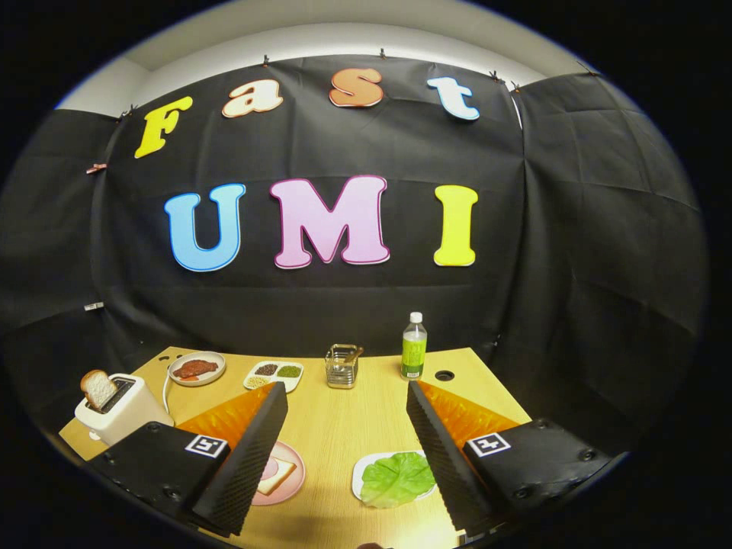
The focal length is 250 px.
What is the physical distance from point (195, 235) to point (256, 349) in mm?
533

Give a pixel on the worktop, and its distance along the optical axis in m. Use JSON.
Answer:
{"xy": [338, 435], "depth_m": 0.425}

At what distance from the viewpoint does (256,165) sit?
72.9 cm

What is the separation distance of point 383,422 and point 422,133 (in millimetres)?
1050

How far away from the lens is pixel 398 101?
2.450 feet

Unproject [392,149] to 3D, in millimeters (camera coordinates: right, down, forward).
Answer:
(98, -505, 779)

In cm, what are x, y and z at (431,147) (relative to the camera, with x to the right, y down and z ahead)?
(24.9, -54.0, 79.4)

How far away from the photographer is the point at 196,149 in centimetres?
68.4

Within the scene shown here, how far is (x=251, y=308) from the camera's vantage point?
2.631 feet

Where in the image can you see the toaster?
(120, 408)

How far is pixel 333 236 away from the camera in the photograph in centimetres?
79.5

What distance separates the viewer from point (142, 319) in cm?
76.1

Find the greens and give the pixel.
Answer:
(396,480)

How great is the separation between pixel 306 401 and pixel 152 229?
0.93 m

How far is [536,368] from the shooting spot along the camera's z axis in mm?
817

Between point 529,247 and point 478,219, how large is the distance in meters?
0.28

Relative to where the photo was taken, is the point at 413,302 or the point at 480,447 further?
the point at 413,302

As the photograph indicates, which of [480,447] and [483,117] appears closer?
[480,447]

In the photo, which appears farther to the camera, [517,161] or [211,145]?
[517,161]

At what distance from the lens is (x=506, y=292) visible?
36.97 inches
